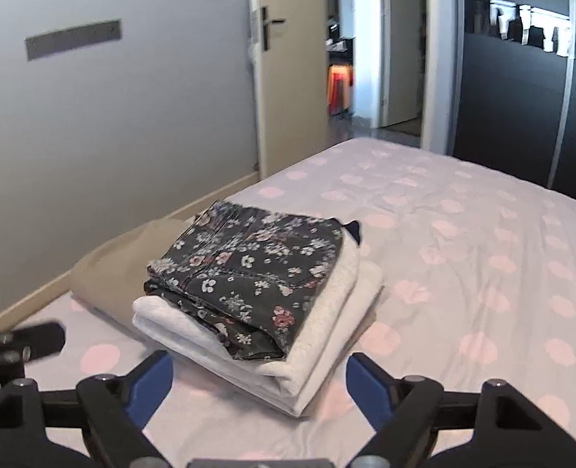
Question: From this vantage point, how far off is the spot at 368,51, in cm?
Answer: 325.6 cm

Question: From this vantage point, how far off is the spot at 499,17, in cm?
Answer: 166.5 cm

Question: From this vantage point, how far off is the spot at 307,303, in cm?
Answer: 45.9 cm

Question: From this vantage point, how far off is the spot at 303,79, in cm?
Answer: 231.5 cm

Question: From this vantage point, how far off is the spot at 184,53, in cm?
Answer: 159.6 cm

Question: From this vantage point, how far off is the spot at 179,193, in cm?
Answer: 187.6 cm

